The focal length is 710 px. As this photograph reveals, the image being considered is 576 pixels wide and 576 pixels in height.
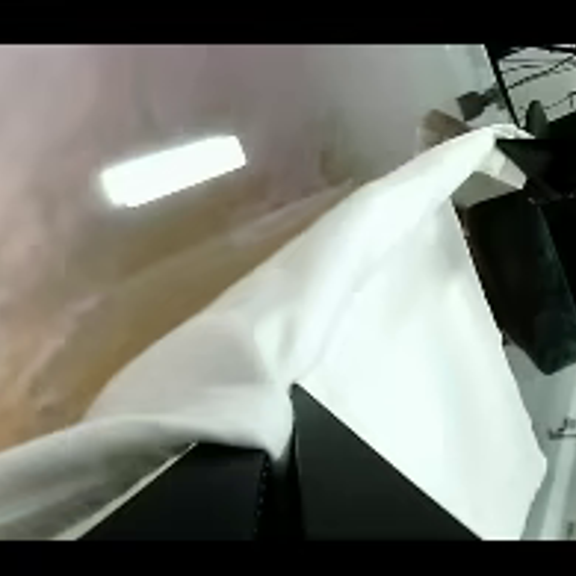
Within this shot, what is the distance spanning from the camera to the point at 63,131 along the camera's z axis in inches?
12.37

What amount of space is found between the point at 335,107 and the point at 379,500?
18.95 inches

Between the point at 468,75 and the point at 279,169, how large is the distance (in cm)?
53.9

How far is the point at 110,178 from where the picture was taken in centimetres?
33.3

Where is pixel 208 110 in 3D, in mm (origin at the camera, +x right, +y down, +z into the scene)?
(-46, -103, 414)

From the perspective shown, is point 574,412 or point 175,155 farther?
point 574,412

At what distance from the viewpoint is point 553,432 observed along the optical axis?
0.871 meters

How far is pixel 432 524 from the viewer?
4.28 inches

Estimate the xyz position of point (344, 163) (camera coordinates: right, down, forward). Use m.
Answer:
(0.043, -0.096, 0.552)

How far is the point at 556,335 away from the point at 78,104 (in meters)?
0.852

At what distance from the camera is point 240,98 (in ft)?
1.469

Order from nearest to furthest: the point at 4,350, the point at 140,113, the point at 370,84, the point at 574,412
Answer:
the point at 4,350
the point at 140,113
the point at 370,84
the point at 574,412

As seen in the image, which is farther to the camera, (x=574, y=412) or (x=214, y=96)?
(x=574, y=412)

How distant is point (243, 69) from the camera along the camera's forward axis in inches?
18.09

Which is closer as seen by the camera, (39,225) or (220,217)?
(39,225)

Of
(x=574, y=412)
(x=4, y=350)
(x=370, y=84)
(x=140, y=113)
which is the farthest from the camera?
(x=574, y=412)

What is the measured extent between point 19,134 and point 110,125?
0.186 ft

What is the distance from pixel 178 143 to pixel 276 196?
0.299 feet

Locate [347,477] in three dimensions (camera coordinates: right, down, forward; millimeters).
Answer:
(10, 33, 123)

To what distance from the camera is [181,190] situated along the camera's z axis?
0.376m

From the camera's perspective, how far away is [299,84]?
0.521m

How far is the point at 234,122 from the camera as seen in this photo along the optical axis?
43.6 centimetres

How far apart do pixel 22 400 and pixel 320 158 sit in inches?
12.53
